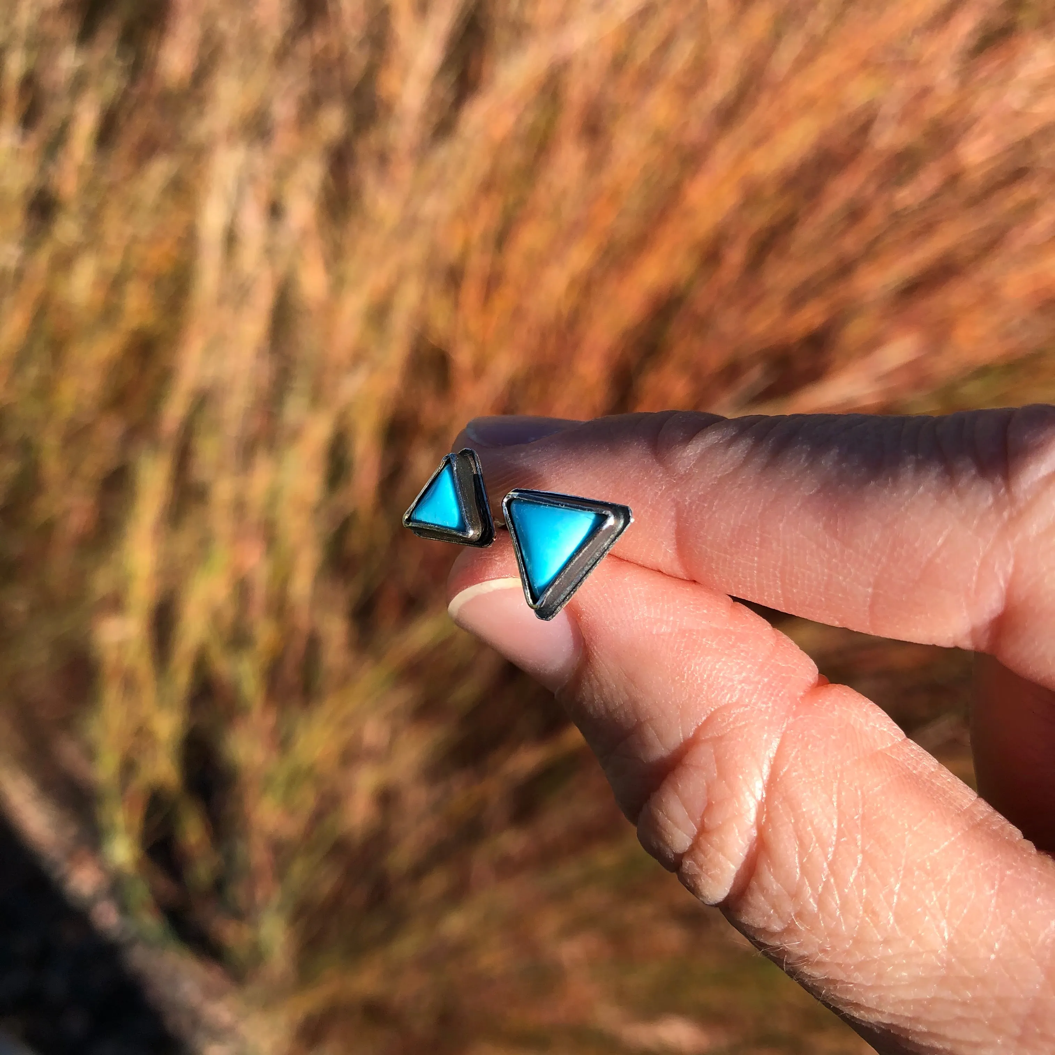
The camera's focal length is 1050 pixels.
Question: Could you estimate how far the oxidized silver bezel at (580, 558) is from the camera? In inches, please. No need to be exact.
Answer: about 3 inches

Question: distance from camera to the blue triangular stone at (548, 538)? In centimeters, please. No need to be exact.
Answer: about 9 centimeters

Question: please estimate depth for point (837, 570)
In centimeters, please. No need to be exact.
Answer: about 9 centimeters

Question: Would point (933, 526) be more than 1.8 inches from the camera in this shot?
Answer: yes

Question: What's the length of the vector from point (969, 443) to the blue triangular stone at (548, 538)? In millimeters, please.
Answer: about 35 millimeters

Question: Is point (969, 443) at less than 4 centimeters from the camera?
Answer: no

